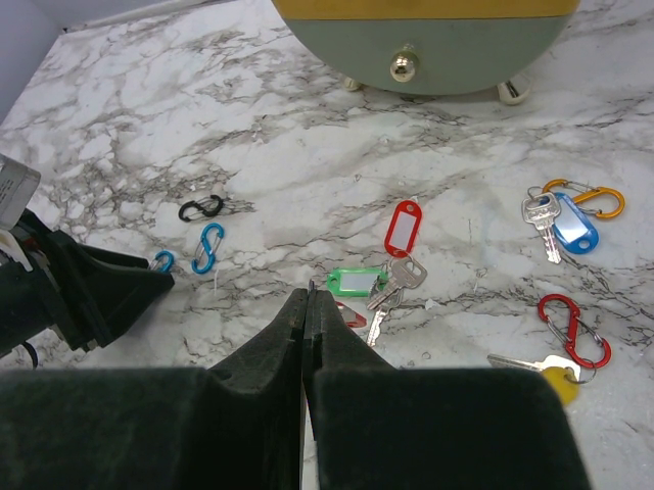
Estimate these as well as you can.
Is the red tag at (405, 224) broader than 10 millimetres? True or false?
true
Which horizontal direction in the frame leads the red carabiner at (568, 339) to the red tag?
left
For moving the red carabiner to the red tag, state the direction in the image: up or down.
up
